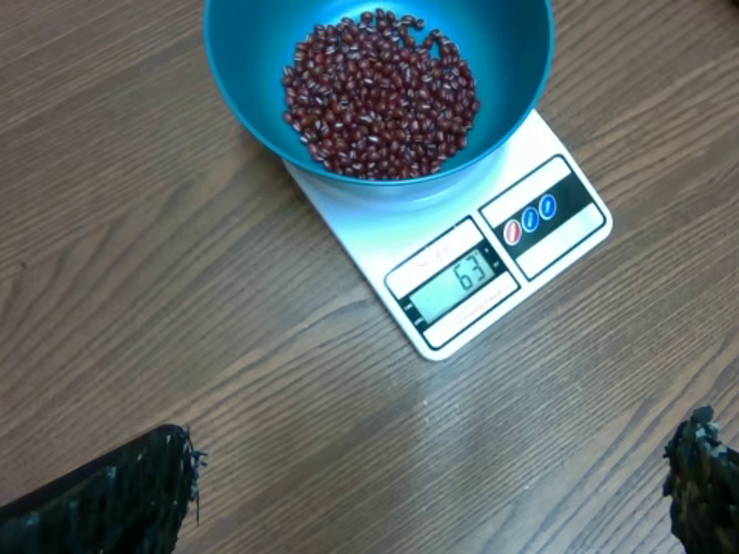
From the end effector fingertips to the display at x=456, y=277 it is 0.213 m.
The distance between the camera and the buttons at x=530, y=220 comes out to 0.314 m.
Aligning the TCP with the buttons at x=530, y=220 requires a shift to the right.
